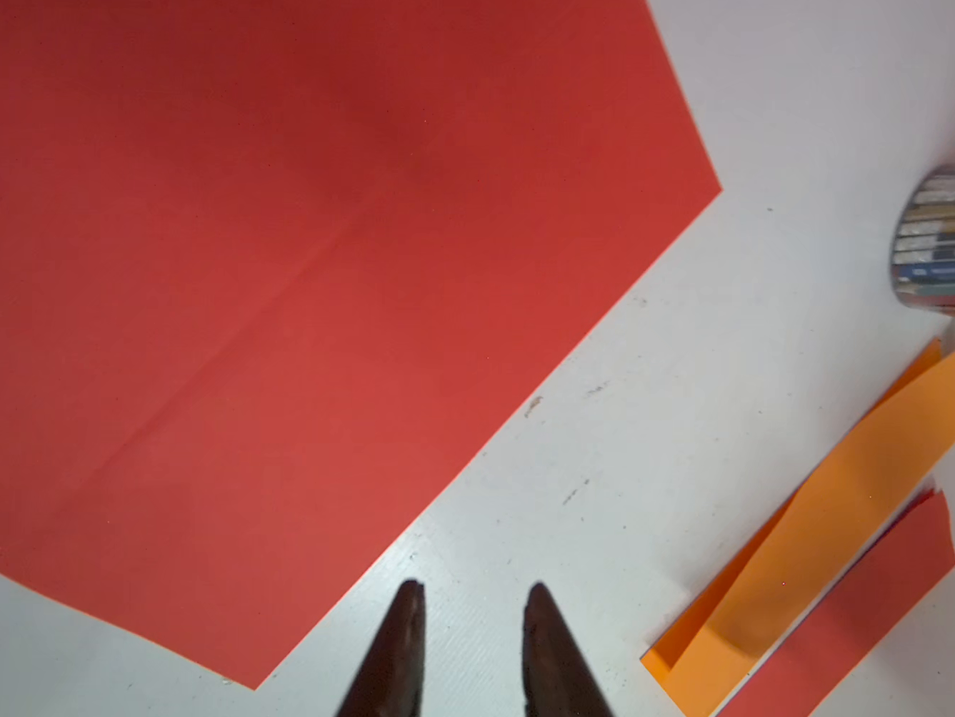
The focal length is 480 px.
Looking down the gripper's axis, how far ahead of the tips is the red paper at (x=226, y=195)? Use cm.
9.2 cm
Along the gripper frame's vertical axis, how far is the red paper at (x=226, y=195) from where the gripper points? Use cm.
5.8 cm up
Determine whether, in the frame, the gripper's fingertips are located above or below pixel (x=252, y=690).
above
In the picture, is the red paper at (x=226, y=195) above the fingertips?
yes
